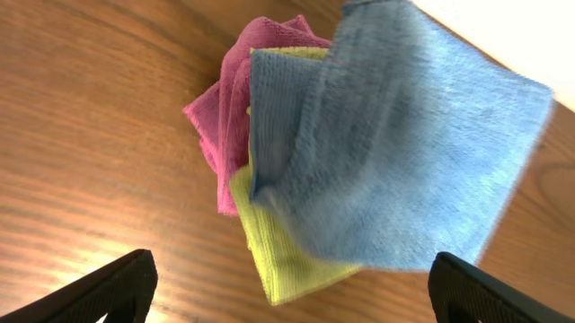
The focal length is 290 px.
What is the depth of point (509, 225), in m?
0.356
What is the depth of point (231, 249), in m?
0.244
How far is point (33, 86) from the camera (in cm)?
19.7
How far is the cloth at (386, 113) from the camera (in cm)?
14.9
